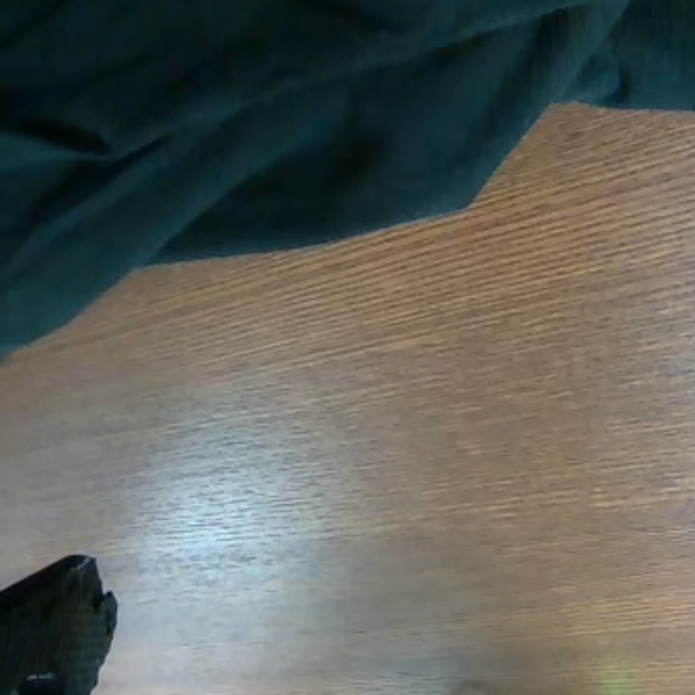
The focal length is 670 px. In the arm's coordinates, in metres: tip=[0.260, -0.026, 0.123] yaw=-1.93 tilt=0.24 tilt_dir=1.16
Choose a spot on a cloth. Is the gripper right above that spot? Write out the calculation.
Cloth: at (35, 136)
Going straight down, the gripper lands at: (516, 293)
Gap right in the picture ≈ -0.154 m
Gap up in the picture ≈ 0.047 m
Picture right, in the arm's axes = (cos(yaw), sin(yaw)) = (cos(-1.93), sin(-1.93)) = (-0.352, -0.936)
Picture up, in the arm's axes = (-sin(yaw), cos(yaw)) = (0.936, -0.352)
Move = gap right × picture right + gap up × picture up = -0.154 × (-0.352, -0.936) + 0.047 × (0.936, -0.352) = (0.098, 0.128) m
New position = tip + move = (0.260, -0.026) + (0.098, 0.128) = (0.358, 0.102) m
Length of the move = √(0.098² + 0.128²) = 0.161 m
Lined up (within 0.02 m)? 0.161 ≥ 0.02, so no
